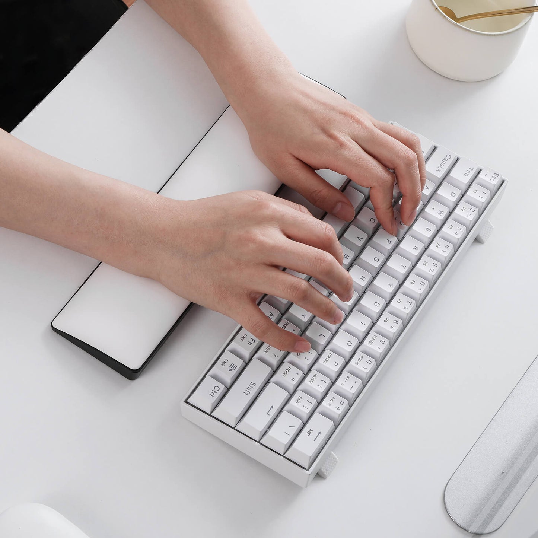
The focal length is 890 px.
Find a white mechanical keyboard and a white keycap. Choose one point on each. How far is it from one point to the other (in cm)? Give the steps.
White mechanical keyboard: at (367, 333), depth ≈ 64.6 cm
White keycap: at (242, 392), depth ≈ 62.3 cm
Gap in the image plane ≈ 9.9 cm
Depth gap = 64.6 - 62.3 = 2.3 cm
Distance = √(gap in the image plane² + depth gap²) = √(9.9² + 2.3²) = 10.2 cm
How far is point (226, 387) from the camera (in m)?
0.630
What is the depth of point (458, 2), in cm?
75.1
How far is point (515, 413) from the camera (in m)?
0.628
